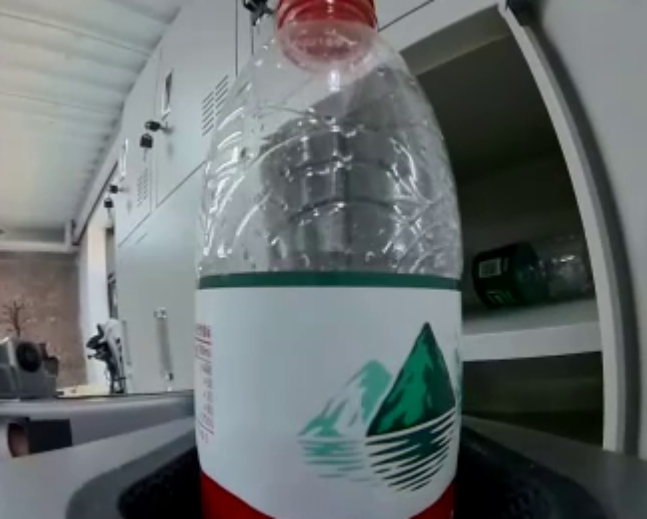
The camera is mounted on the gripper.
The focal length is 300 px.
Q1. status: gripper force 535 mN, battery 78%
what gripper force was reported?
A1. 535 mN

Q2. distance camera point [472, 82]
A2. 24.6cm

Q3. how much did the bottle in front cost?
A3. Can't tell the price from the photo.

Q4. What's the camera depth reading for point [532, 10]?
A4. 13.0cm

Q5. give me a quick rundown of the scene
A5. A clear plastic bottle with a red cap and a white, green and red label fills the middle of the view. Behind it are light grey cabinets with keys in their locks, and an open compartment on the right with another bottle lying on its side. A brick-like wall and some equipment show at the far left.

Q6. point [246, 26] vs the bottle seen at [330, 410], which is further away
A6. point [246, 26]

